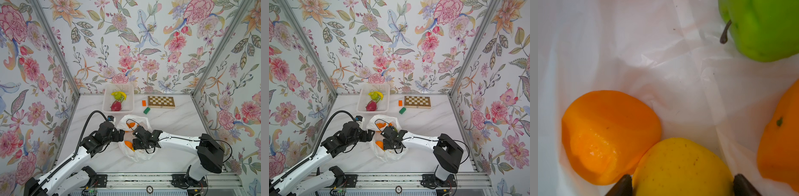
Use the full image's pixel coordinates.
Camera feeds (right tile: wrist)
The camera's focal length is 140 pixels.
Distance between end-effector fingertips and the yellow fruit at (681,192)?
2 cm from the fingertips.
